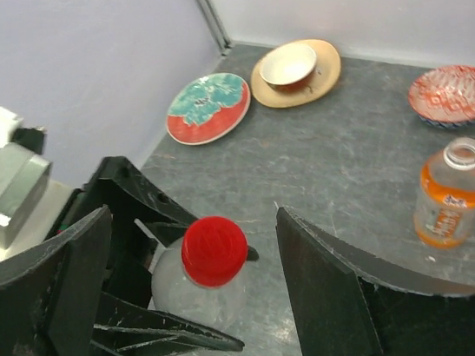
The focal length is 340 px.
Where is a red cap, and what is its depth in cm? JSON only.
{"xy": [214, 243], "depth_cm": 16.3}
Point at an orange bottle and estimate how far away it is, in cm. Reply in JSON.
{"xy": [447, 195], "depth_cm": 36.4}
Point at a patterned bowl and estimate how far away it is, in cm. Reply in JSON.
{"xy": [444, 94], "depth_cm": 58.0}
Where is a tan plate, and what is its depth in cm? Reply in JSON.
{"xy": [322, 80], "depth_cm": 71.4}
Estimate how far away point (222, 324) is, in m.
0.210
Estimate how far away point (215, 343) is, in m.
0.204
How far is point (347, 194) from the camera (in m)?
0.579
